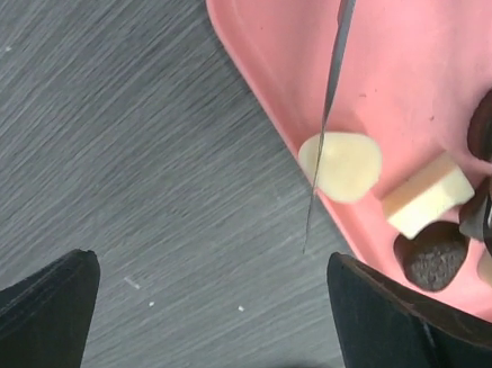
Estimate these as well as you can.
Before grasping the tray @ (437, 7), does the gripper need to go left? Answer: No.
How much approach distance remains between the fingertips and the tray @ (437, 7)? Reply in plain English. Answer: Around 86mm to go.
